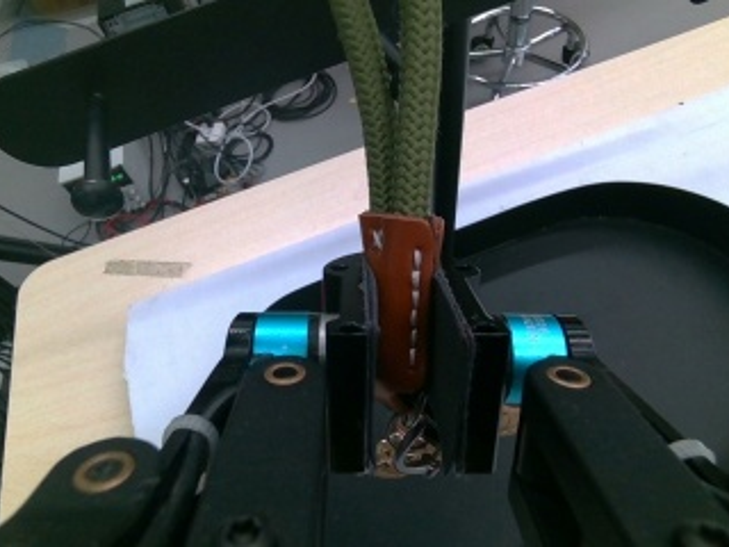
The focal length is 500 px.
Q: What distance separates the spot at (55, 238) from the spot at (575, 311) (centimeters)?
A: Around 150.2cm
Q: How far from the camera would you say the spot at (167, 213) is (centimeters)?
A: Around 131.3cm
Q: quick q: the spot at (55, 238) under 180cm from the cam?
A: Yes
